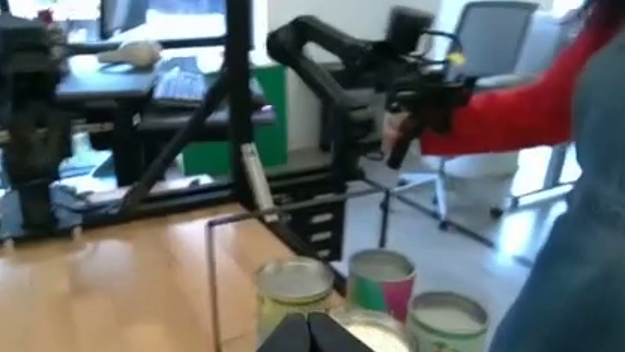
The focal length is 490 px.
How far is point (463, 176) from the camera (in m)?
3.16
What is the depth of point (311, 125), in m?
3.51
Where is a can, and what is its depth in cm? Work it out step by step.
Location: (379, 286)
Opposite edges: (349, 274), (412, 289)
Apparent span = sqrt((412 - 349)^2 + (289 - 274)^2) = 65 px
True span ≈ 5.8 cm
Distance = focal length * true span / apparent span = 490 * 5.8 / 65 = 43.7 cm
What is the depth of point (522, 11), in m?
2.50
